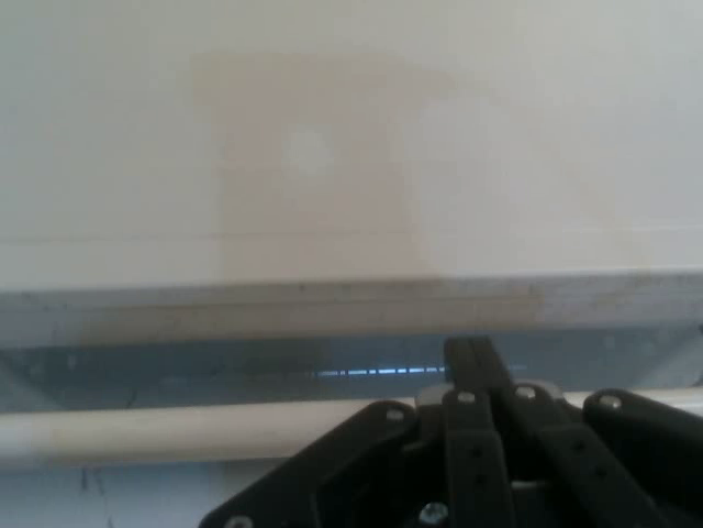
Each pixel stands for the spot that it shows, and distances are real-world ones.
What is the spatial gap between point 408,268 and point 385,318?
0.102 ft

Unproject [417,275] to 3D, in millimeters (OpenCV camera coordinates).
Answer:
(25, 5, 256)

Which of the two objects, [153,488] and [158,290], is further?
[153,488]

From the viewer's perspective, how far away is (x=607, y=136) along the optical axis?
0.283 m

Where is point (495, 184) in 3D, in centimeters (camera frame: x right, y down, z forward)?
(5.9, -3.2, 27.2)

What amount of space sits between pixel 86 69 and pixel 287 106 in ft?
0.291

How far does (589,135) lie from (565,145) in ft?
0.039

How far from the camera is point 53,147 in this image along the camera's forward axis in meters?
0.273

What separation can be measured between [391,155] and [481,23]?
83 mm

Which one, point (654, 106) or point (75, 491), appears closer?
point (654, 106)

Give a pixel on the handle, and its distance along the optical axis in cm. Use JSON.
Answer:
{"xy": [166, 429], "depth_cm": 24.1}

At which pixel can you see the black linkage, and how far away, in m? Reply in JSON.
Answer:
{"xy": [483, 450], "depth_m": 0.112}

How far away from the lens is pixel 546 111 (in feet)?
0.943

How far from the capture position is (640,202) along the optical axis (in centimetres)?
27.2

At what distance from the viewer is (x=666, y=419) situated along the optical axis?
0.127 meters

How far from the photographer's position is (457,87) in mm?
291

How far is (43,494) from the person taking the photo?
1.639ft

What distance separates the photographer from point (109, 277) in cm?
25.0
